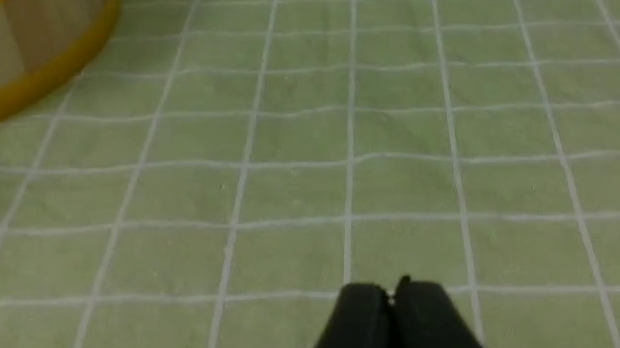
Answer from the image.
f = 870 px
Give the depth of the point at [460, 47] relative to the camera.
457 millimetres
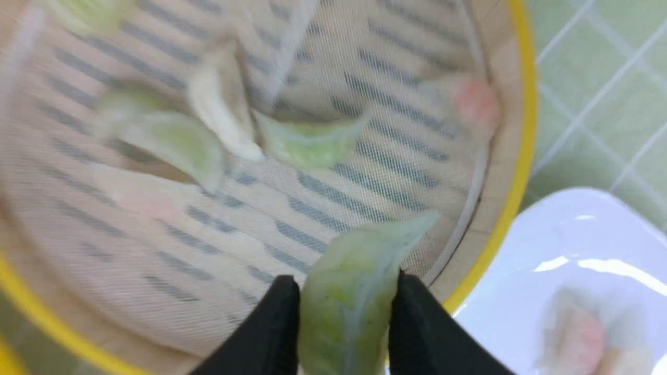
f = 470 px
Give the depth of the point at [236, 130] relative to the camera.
234 millimetres
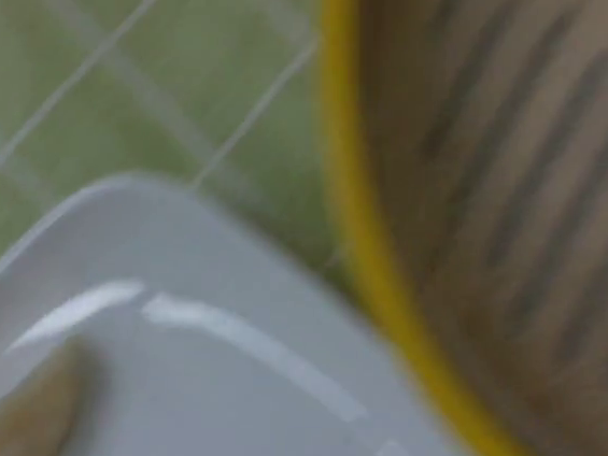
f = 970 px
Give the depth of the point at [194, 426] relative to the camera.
268 millimetres
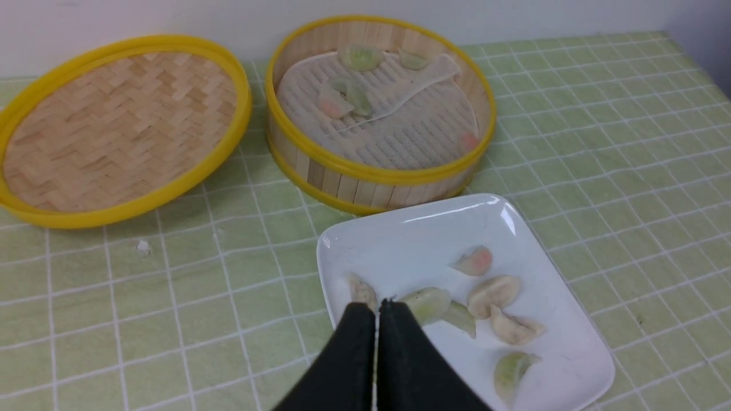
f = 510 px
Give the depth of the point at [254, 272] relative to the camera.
483 millimetres
